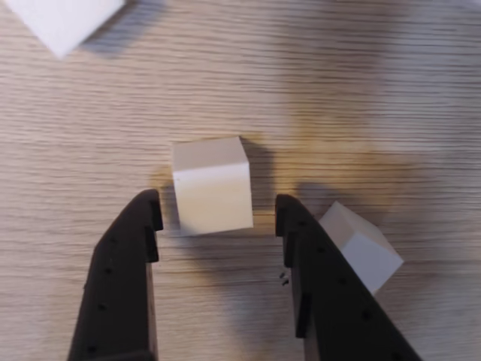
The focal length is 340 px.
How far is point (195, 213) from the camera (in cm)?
11.6
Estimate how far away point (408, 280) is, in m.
0.17
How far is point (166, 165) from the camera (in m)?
0.13
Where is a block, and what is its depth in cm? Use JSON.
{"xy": [211, 172], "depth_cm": 11.2}
